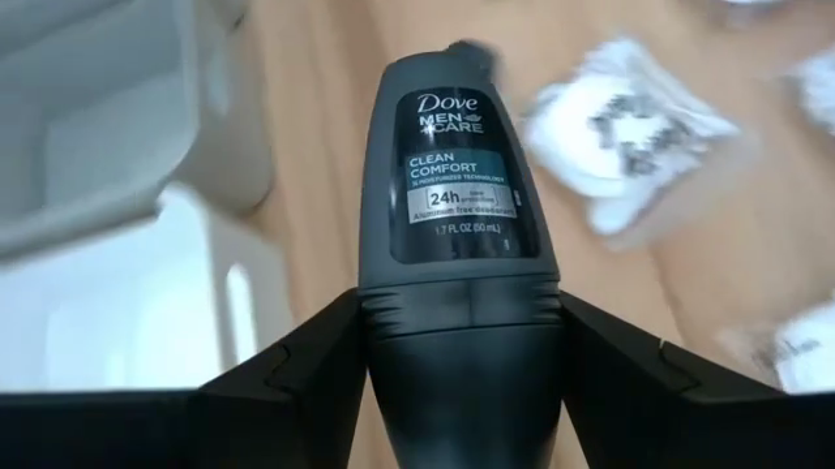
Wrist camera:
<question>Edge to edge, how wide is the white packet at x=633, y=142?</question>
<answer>9.6 cm</answer>
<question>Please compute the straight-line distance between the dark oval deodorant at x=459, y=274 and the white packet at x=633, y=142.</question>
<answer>16.9 cm</answer>
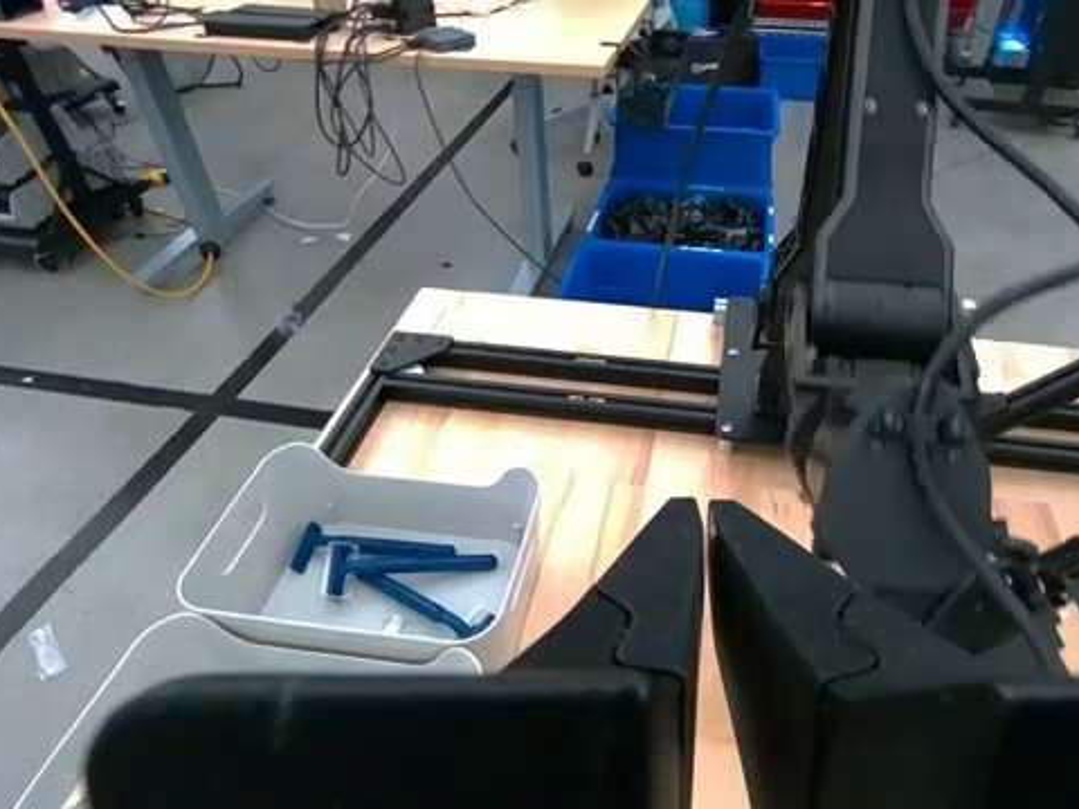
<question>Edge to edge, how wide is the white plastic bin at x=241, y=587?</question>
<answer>20.3 cm</answer>
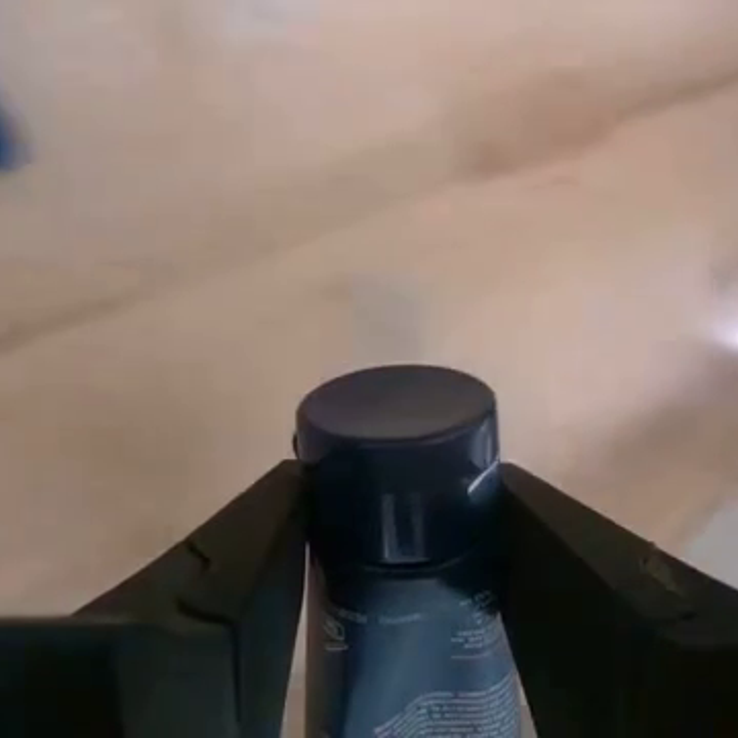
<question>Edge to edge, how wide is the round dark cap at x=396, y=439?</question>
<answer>2.6 cm</answer>
